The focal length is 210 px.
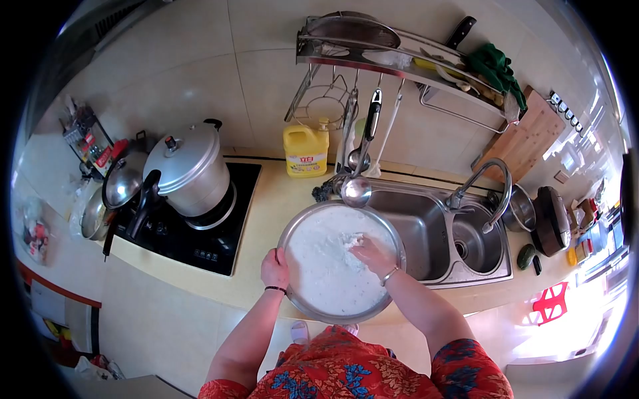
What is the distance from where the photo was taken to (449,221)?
73.2cm

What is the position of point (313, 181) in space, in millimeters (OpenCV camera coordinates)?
(-37, -71, 765)

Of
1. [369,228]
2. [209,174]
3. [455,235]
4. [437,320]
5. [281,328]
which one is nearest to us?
[437,320]

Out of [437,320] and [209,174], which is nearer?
[437,320]

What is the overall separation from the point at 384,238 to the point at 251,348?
1.458 feet

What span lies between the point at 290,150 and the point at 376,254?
0.41m

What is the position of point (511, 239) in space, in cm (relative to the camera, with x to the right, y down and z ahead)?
(89.9, 18.7, 65.9)

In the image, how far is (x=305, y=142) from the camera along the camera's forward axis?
0.62m

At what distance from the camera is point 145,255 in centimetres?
56.0

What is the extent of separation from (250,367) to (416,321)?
0.34 m

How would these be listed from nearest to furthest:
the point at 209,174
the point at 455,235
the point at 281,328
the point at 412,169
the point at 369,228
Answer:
the point at 209,174
the point at 369,228
the point at 412,169
the point at 455,235
the point at 281,328

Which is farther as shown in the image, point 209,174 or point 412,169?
point 412,169

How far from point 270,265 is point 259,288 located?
6.41 inches

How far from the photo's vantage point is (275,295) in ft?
1.34

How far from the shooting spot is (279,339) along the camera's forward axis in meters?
1.06

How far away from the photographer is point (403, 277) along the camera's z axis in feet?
1.31

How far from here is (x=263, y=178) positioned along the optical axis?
763 mm

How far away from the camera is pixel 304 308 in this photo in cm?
45.5

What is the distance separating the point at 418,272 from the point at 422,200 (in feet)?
1.02

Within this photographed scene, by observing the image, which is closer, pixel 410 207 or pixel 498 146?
pixel 498 146

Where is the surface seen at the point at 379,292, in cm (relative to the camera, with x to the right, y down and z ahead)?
(14.7, 24.1, 49.1)

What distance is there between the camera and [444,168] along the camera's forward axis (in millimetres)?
756

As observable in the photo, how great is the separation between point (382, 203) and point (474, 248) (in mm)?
557
